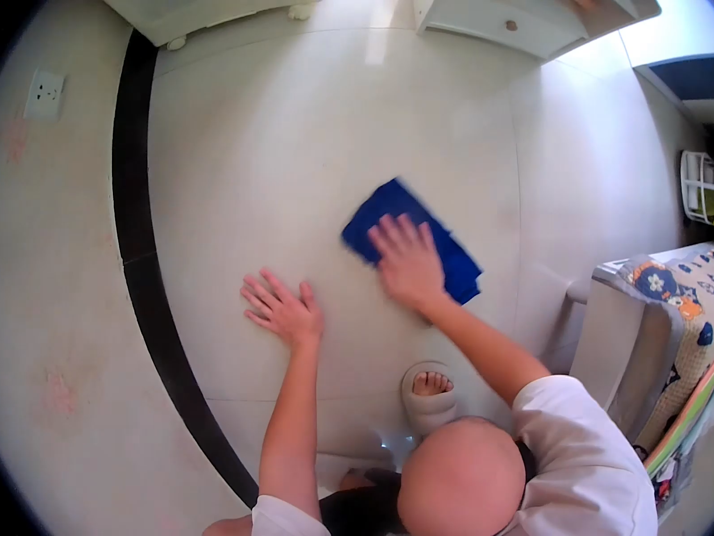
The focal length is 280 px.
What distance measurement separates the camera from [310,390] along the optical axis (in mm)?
433

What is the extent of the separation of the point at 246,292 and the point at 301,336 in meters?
0.14

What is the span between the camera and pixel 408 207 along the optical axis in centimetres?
48.8

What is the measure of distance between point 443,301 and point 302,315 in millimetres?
257

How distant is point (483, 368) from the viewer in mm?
387

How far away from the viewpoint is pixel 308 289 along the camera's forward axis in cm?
50.8

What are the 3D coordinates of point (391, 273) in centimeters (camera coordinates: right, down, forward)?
(6.3, 1.0, 50.9)

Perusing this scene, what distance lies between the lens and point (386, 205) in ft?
1.60

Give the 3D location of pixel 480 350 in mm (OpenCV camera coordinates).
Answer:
(194, 132, 392)

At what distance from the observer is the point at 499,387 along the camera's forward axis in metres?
0.36

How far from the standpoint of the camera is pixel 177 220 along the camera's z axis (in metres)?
0.49

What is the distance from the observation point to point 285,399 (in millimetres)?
403

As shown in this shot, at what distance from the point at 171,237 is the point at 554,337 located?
987 millimetres

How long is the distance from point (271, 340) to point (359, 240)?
280mm

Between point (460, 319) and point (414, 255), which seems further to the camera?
point (414, 255)

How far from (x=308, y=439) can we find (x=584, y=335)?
532 millimetres

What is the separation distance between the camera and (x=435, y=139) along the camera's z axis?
1.543 feet

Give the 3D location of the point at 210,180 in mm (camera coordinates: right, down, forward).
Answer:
(-296, -172, 478)

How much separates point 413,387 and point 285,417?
1.000 ft
